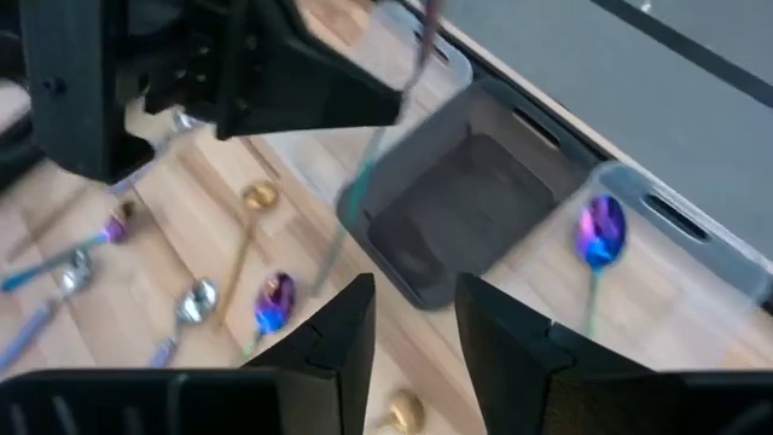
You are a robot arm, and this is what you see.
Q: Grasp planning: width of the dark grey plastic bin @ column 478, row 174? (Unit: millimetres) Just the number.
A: 151
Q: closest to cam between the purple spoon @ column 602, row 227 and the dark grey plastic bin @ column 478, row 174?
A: purple spoon
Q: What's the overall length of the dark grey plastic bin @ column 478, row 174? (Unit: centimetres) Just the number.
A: 21.2
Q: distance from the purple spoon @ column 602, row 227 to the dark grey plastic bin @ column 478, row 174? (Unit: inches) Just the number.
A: 5.1
